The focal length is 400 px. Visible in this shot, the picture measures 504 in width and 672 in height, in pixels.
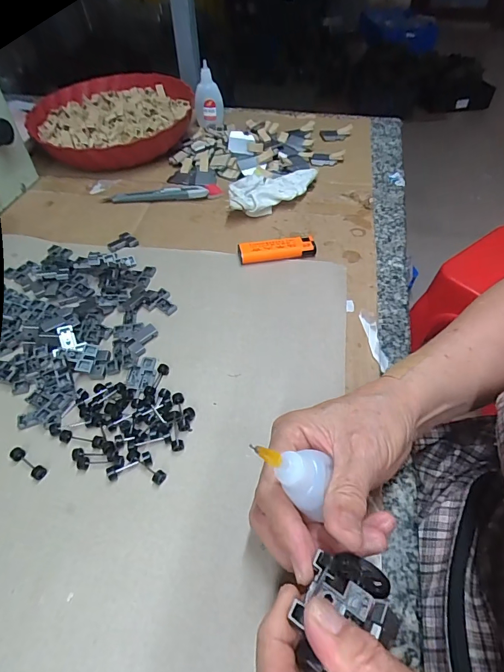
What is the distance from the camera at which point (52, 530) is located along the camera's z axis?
0.254 metres

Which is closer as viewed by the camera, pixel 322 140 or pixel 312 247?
pixel 312 247

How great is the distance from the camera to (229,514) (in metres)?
0.257

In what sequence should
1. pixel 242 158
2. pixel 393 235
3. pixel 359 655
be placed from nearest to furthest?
pixel 359 655 < pixel 393 235 < pixel 242 158

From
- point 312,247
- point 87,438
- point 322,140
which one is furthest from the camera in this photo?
point 322,140

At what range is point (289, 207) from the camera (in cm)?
47.8

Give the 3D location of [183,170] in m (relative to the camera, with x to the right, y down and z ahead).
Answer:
(-0.095, -0.232, 0.555)

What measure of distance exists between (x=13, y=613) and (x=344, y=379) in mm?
263

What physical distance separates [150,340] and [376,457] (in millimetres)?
217

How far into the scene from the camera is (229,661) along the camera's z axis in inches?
8.21

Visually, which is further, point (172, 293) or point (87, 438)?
point (172, 293)

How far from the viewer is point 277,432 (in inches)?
9.21

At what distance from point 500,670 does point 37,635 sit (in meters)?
0.267

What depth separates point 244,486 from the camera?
270 millimetres

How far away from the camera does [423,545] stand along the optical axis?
0.982 ft

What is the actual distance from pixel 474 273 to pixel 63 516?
2.762ft

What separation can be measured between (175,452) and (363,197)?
0.376 m

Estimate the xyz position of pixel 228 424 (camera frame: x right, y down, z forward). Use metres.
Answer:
(-0.018, 0.068, 0.304)

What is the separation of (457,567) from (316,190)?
0.427 metres

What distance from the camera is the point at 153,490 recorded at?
268 mm

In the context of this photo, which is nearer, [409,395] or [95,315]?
[409,395]

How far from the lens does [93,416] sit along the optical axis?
0.991ft

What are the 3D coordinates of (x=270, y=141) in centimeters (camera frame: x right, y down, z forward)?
(2.7, -28.3, 57.7)
